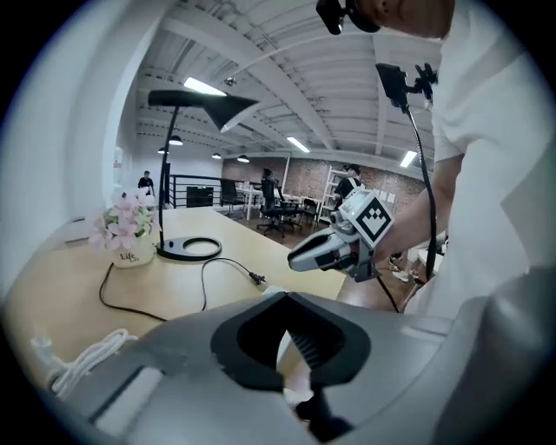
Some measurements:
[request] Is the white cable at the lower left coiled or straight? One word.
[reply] Coiled
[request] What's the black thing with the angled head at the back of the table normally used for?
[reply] Lighting up a desk
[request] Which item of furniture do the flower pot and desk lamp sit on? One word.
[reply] Table
[request] Let me know the depth of the plug at (256, 279). Roughly is fine.
[reply] 0.3 m
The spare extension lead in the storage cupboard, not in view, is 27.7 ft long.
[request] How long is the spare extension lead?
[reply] The spare extension lead is 27.7 ft long.
